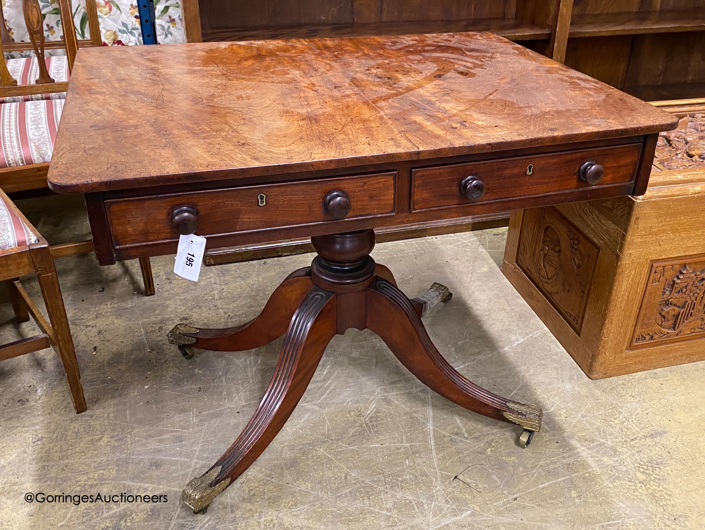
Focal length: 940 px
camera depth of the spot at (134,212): 1.35 meters
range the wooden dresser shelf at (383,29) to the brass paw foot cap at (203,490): 1.35 meters
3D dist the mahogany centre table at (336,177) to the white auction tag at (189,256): 0.25 meters
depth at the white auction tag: 1.38 meters
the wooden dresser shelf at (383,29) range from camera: 2.45 meters
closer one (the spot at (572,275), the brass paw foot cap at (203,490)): the brass paw foot cap at (203,490)
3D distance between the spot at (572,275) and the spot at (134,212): 0.99 meters
